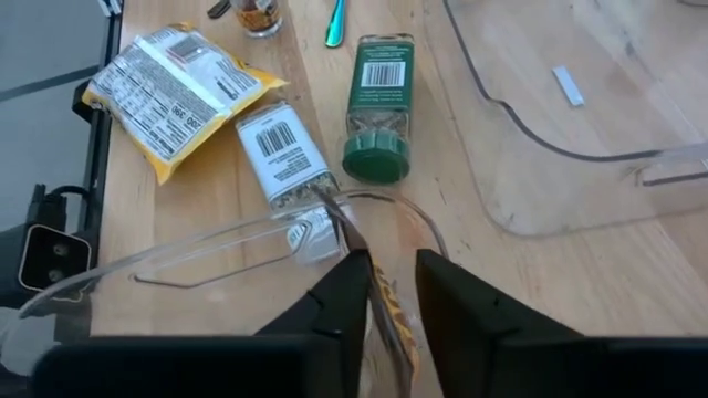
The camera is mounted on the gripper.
Q1. Tell me the up/down offset of the packet near (x=173, y=87) relative to the end effector's line of sight in the wrist image.
A) 4.1 centimeters up
B) 4.1 centimeters down
A1. A

Q2. Relative to the gripper, how far over to the left or right is the packet near (x=173, y=87)?
A) 15.4 centimeters right
B) 15.4 centimeters left
A2. B

Q3. How far forward must the end effector still travel before its fingertips come level with the dark-lidded spice jar near (x=377, y=150)?
A) 1.2 centimeters
B) 12.2 centimeters
C) 2.6 centimeters
D) 5.6 centimeters
A3. B

Q4. In the wrist cam view, is the dark-lidded spice jar near (x=377, y=150) up or down from where the gripper points, and by how much?
A4. 0.7 centimeters up

Q5. How much more forward travel do the fingers need to be level with the packet near (x=173, y=87)?
A) 19.4 centimeters
B) 12.9 centimeters
A5. A

